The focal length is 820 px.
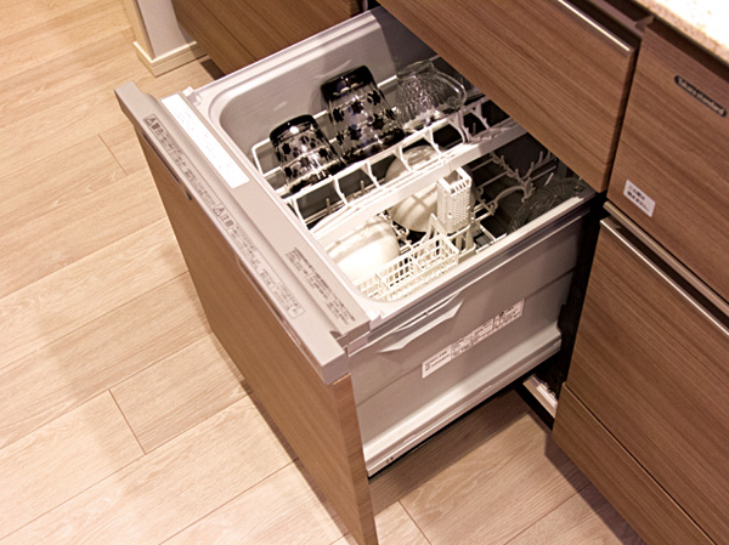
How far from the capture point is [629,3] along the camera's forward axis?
2.32 ft

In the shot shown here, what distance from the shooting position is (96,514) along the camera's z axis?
1405mm

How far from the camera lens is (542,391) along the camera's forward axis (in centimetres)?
128

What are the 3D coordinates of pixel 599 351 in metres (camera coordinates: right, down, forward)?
(0.29, 0.10, 1.03)

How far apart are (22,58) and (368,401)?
1687mm

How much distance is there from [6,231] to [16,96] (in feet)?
1.59

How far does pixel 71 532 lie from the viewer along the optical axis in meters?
1.39

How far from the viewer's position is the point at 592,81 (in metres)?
0.77

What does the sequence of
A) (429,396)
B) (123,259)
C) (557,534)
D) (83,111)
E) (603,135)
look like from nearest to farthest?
(603,135), (429,396), (557,534), (123,259), (83,111)

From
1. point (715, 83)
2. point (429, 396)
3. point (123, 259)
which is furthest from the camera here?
point (123, 259)

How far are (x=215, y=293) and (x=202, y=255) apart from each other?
0.10 metres

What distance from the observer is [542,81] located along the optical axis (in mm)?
848

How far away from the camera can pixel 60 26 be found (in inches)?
90.2

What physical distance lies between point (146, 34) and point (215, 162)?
1.25 meters

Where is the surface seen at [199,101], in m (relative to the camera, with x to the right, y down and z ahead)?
(-0.21, -0.22, 1.03)

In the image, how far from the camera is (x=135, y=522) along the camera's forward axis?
1393mm

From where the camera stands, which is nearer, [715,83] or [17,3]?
[715,83]

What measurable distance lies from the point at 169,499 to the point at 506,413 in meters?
0.60

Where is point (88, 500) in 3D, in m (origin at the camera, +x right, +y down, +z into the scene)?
(-0.48, 0.40, 1.42)

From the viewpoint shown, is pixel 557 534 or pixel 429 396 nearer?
pixel 429 396

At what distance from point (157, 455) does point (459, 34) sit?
924 millimetres

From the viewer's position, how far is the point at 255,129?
112 cm
